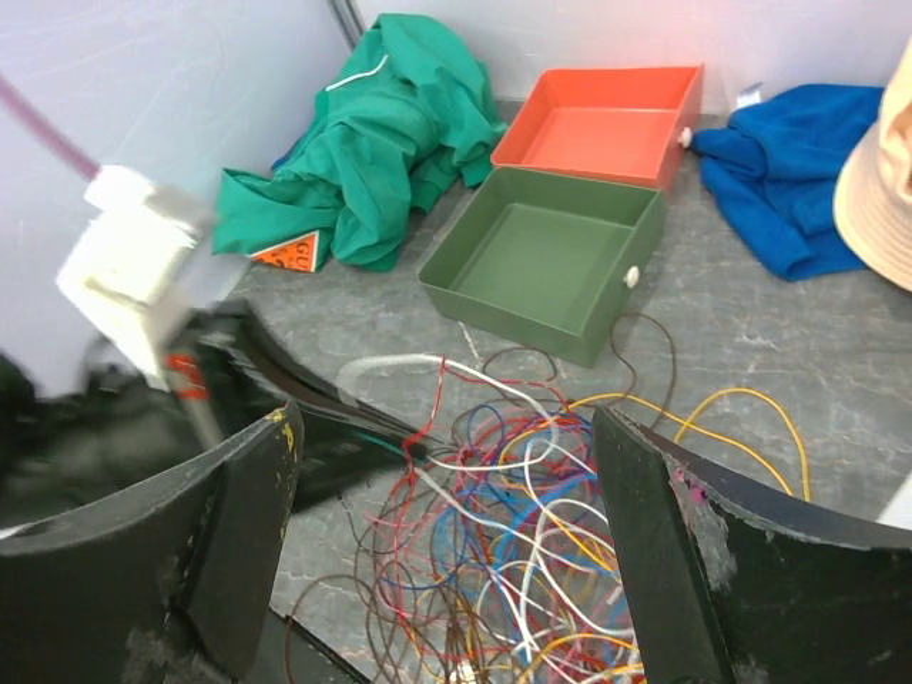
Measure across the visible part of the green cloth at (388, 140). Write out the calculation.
Real size ≈ 32.6 cm
Edges: (288, 240), (472, 57)
Apparent size = √((472 − 288)² + (240 − 57)²) = 260 px
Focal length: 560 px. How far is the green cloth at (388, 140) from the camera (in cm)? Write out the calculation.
Depth = focal length × real size ÷ apparent size = 560 × 32.6 ÷ 260 = 70.2 cm
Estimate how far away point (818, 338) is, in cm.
47.9
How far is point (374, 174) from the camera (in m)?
0.630
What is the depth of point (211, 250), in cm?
77.1
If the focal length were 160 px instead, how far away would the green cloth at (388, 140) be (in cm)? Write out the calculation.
Depth = focal length × real size ÷ apparent size = 160 × 32.6 ÷ 260 = 20.1 cm
